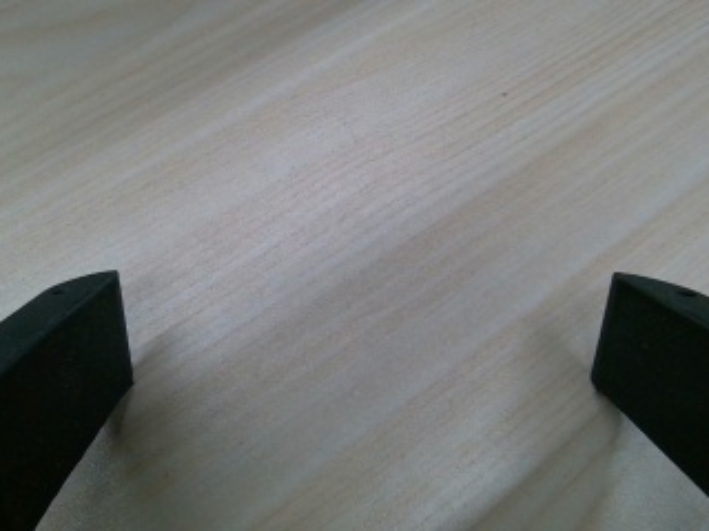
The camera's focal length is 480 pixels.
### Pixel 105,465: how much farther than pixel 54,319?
approximately 0.049m

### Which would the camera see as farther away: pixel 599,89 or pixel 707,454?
pixel 599,89

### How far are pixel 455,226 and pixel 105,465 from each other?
approximately 0.129m

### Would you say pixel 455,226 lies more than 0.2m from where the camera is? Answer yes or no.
no

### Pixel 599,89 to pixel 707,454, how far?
approximately 0.161m

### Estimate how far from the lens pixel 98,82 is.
approximately 0.187m

